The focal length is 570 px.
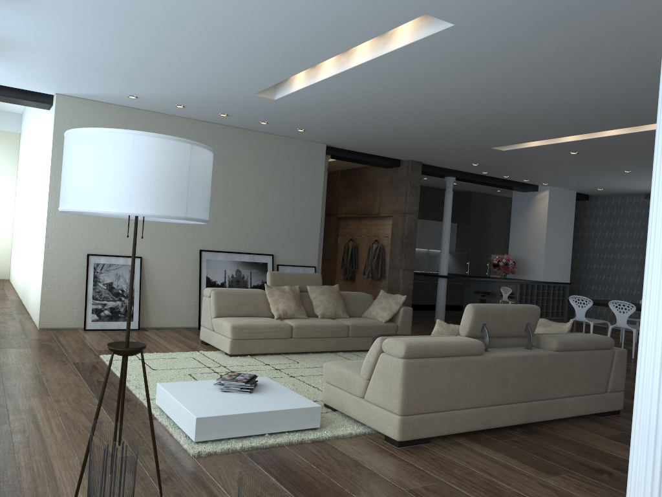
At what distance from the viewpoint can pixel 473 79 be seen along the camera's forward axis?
5474 mm

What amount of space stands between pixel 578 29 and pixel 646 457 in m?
3.26

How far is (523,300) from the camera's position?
39.9ft

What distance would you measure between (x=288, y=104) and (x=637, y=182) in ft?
24.9

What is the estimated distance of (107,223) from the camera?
301 inches

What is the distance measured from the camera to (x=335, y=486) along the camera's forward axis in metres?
3.09

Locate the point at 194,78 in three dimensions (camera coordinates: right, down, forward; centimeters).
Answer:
(-146, -182, 615)

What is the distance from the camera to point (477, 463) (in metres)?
3.61

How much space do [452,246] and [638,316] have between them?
175 inches

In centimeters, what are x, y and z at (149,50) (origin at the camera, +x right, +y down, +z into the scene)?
(-169, -184, 534)

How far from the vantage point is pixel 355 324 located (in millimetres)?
7165

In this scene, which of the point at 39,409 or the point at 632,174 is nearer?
the point at 39,409

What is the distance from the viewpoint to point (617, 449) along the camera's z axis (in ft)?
13.5

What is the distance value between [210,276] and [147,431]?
469 centimetres

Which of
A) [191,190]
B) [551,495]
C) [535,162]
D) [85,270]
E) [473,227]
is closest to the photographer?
[191,190]

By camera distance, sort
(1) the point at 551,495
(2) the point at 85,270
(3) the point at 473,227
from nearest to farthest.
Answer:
(1) the point at 551,495, (2) the point at 85,270, (3) the point at 473,227

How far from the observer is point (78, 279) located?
7.48 meters

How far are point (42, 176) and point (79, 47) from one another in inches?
129

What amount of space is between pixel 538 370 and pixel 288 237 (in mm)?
5269

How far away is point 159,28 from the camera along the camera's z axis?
15.6ft

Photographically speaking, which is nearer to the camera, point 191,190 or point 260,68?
point 191,190

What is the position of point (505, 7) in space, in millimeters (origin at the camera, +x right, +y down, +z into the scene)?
(1184, -1631, 3883)

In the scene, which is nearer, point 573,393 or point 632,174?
point 573,393
